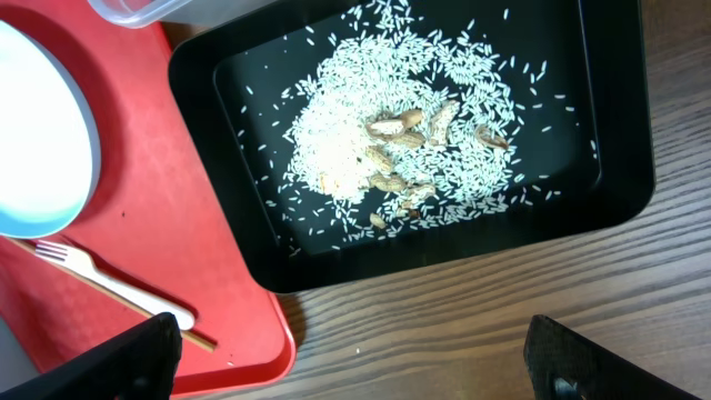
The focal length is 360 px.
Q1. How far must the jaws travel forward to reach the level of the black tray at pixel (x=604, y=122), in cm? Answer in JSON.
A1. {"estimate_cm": 15.9}

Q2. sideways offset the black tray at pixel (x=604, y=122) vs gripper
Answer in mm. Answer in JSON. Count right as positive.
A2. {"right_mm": 162}

